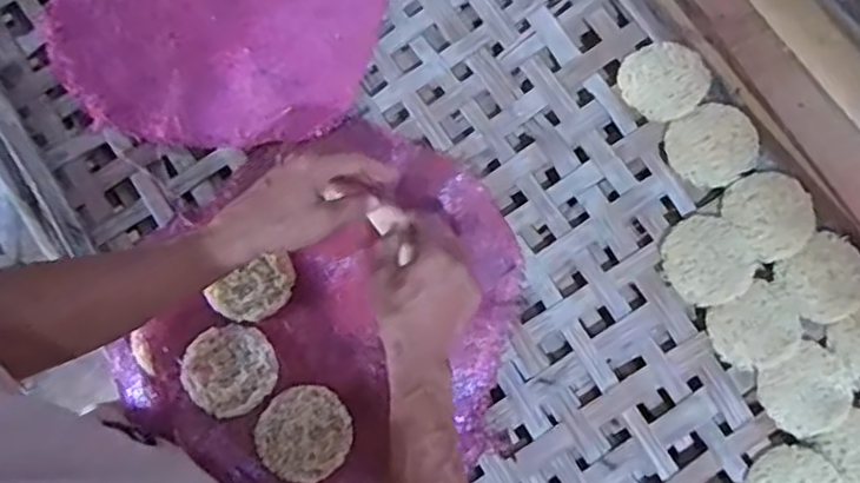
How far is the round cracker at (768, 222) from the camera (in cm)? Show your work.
Endpoints: (737, 180), (801, 250)
Physical size ~ 8.7 cm
Apparent size = sqrt((801 - 737)**2 + (250 - 180)**2) = 95 px
Focal length ~ 730 px
Depth = focal length * physical size / apparent size = 730 * 8.7 / 95 = 66.9 cm
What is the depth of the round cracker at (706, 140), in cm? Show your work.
Endpoints: (664, 145), (760, 145)
Physical size ~ 9.1 cm
Apparent size = 760 - 664 = 96 px
Depth = focal length * physical size / apparent size = 730 * 9.1 / 96 = 69.2 cm
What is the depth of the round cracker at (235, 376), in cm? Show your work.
Endpoints: (180, 371), (279, 371)
Physical size ~ 8.7 cm
Apparent size = 279 - 180 = 99 px
Depth = focal length * physical size / apparent size = 730 * 8.7 / 99 = 64.2 cm
